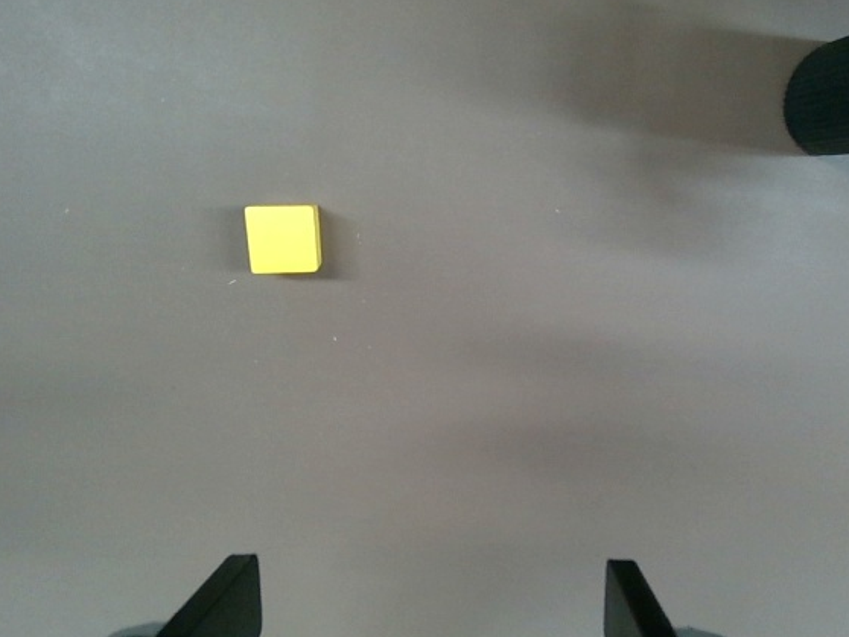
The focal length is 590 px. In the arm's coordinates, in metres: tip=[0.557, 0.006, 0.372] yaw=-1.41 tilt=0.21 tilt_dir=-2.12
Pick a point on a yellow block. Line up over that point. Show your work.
Yellow block: pixel (283, 240)
Where the gripper would land: (393, 324)
Offset right in the picture ≈ -0.079 m
Offset up in the picture ≈ 0.077 m
Picture right, in the arm's axes = (cos(yaw), sin(yaw)) = (cos(-1.41), sin(-1.41)) = (0.160, -0.987)
Picture up, in the arm's axes = (-sin(yaw), cos(yaw)) = (0.987, 0.160)
Move = offset right × picture right + offset up × picture up = -0.079 × (0.160, -0.987) + 0.077 × (0.987, 0.160) = (0.063, 0.090) m
New position = tip + move = (0.557, 0.006) + (0.063, 0.090) = (0.620, 0.096) m
Distance to move = √(0.063² + 0.090²) = 0.110 m
Already lined up (within 0.02 m)? 0.110 ≥ 0.02, so no
